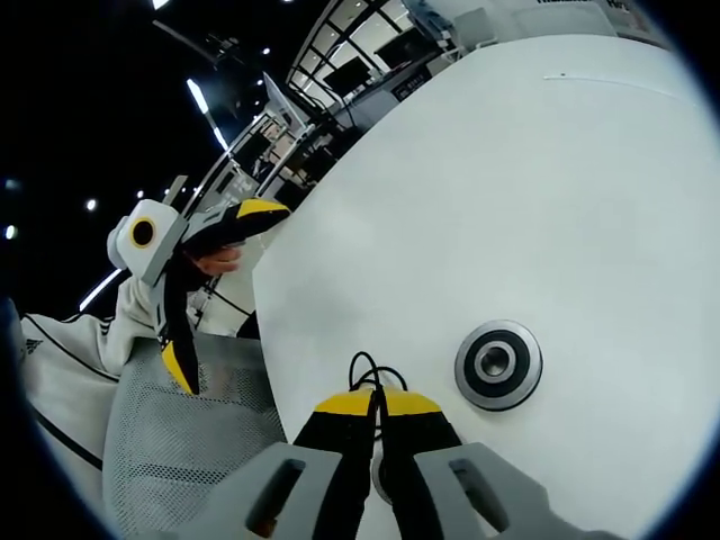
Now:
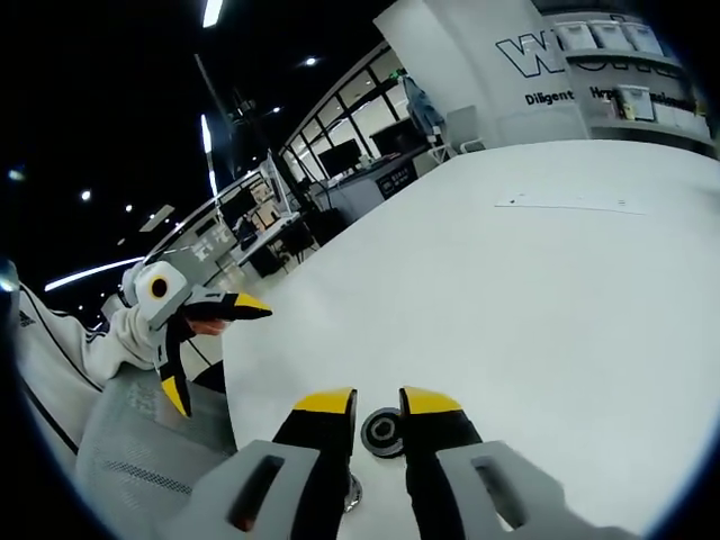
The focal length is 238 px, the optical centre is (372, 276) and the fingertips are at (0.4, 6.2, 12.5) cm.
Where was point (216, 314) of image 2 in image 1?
[221, 239]
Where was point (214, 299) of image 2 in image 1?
[213, 221]
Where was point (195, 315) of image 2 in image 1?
[199, 251]
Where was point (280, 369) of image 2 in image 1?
[316, 293]
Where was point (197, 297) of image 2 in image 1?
[195, 227]
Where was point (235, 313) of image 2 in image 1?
[242, 228]
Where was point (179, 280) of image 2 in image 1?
[168, 215]
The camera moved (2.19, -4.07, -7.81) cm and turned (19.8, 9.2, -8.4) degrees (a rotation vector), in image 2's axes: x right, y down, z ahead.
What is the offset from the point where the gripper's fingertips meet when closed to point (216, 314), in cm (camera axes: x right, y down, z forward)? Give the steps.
Match in image 1: (221, 239)
Lens distortion: too large to triangulate
Estimated depth ≈ 24.5 cm
Right of the camera ≈ -19.2 cm
Down from the camera ≈ 4.7 cm
From the fingertips = (right, down, depth) − fingertips = (-19.2, 4.7, 24.5) − (0.4, 6.2, 12.5) = (-19.6, -1.5, 12.0) cm
Between the fingers? no
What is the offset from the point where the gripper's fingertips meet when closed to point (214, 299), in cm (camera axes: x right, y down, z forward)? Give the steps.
Match in image 1: (213, 221)
Lens distortion: too large to triangulate
Estimated depth ≈ 24.3 cm
Right of the camera ≈ -19.3 cm
Down from the camera ≈ 2.9 cm
From the fingertips = (right, down, depth) − fingertips = (-19.3, 2.9, 24.3) − (0.4, 6.2, 12.5) = (-19.7, -3.3, 11.8) cm
Between the fingers? no
